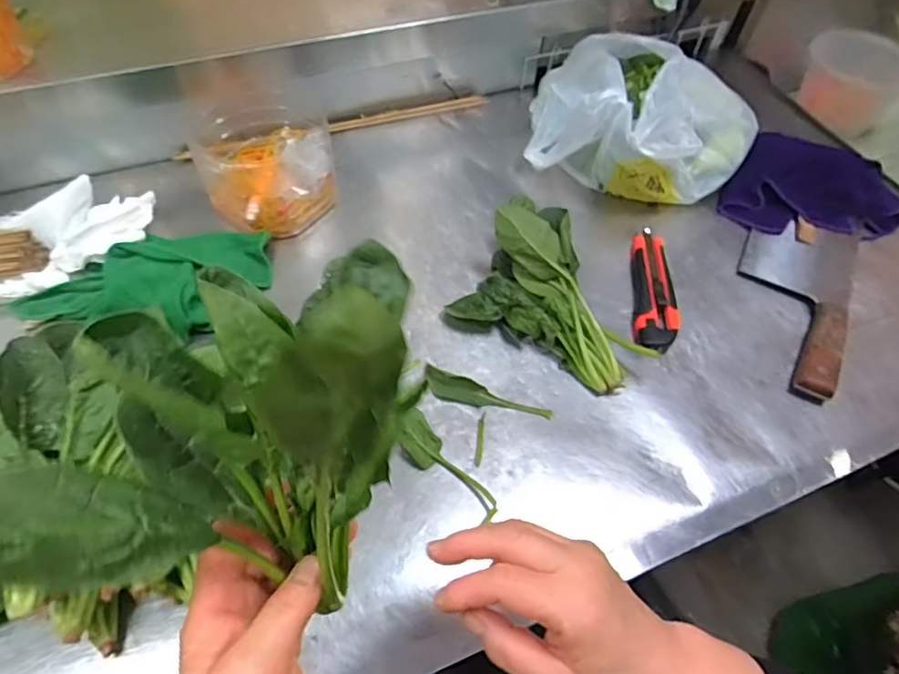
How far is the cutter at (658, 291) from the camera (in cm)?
59.7
